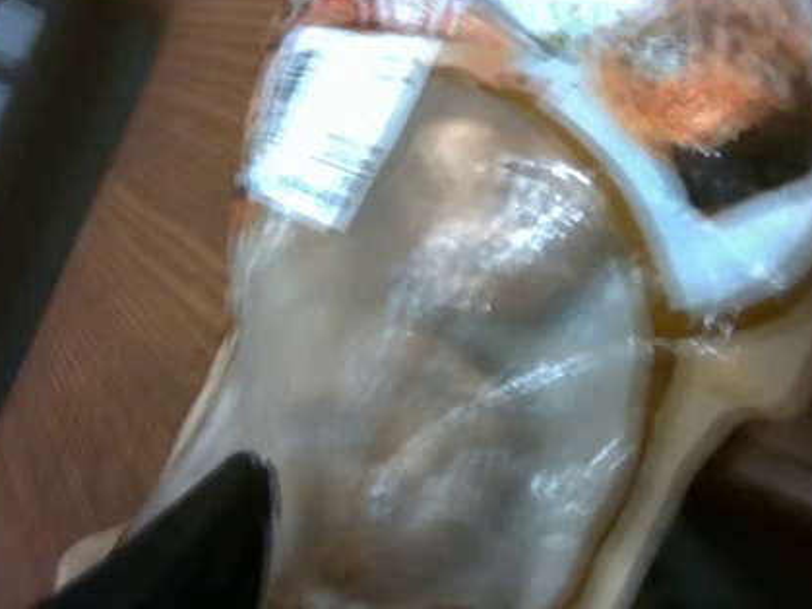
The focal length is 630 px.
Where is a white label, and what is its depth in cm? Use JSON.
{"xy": [345, 76], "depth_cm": 14.0}
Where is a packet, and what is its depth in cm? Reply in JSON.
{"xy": [553, 175], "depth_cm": 12.1}
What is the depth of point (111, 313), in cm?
23.7
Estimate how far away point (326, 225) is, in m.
0.14
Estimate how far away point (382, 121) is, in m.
0.14
